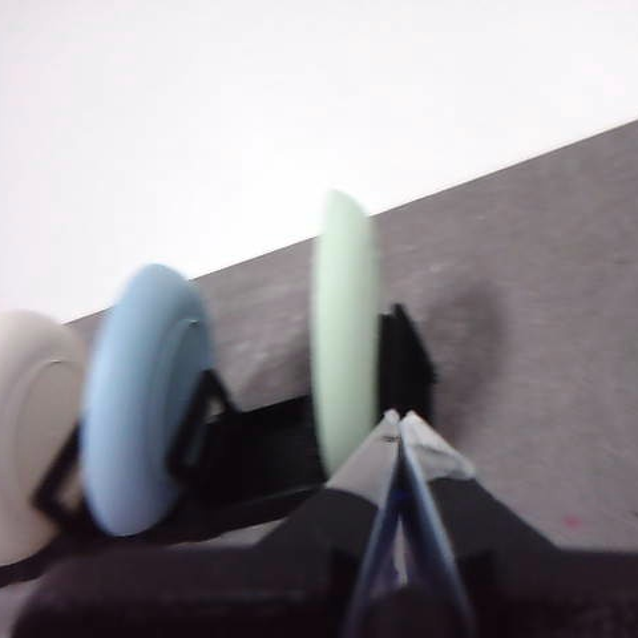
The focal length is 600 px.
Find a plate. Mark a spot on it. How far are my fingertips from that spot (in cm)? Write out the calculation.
Where the fingertips would meet: pixel (400, 433), depth ~ 13.4 cm
Plate: pixel (153, 355), depth ~ 38.9 cm
Forward = object depth - fingertip depth = 38.9 - 13.4 = 25.5 cm
Right of the fingertips ~ -16.0 cm
Down from the fingertips ~ -0.1 cm
Straight-line distance = sqrt(forward**2 + right**2 + down**2) = sqrt(25.5**2 + (-16.0)**2 + (-0.1)**2) = 30.1 cm
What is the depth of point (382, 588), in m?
0.102
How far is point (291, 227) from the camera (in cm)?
84.1
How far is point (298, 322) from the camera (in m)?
0.667
